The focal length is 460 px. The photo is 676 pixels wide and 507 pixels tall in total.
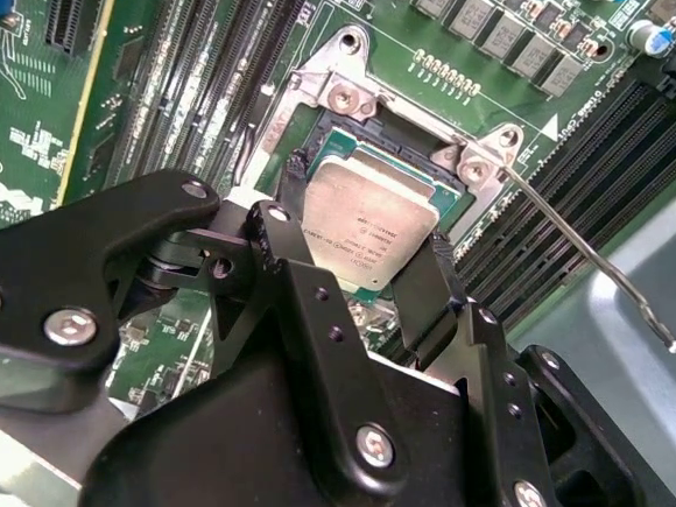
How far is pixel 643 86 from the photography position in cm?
12.9

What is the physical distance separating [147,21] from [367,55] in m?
0.06

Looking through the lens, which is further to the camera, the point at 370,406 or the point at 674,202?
the point at 674,202

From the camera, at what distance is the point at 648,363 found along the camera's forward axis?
146 millimetres

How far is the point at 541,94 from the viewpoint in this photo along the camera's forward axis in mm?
134

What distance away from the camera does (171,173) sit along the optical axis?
106 millimetres

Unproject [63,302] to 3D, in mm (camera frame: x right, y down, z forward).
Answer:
(-39, 7, 64)

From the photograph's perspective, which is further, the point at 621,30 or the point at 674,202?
the point at 674,202

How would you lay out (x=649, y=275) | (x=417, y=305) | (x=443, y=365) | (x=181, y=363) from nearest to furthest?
(x=443, y=365)
(x=417, y=305)
(x=649, y=275)
(x=181, y=363)

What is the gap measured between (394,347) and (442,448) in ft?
0.38

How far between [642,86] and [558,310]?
8.6 cm

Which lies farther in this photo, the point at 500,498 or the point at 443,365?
the point at 443,365

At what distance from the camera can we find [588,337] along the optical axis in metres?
0.17

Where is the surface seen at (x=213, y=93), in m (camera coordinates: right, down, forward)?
(-0.036, -0.046, 0.131)

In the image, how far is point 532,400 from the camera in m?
0.09

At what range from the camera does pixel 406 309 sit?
143mm

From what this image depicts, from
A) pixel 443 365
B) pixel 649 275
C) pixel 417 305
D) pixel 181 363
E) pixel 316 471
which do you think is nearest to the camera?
pixel 316 471

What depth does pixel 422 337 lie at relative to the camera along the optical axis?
0.422 feet

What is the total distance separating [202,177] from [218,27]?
0.05 meters

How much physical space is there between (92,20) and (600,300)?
0.610ft

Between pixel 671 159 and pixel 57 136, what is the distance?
191 mm

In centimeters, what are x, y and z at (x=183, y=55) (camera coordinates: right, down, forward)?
(-4.3, -5.5, 12.5)

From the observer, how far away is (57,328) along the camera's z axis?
0.06 meters
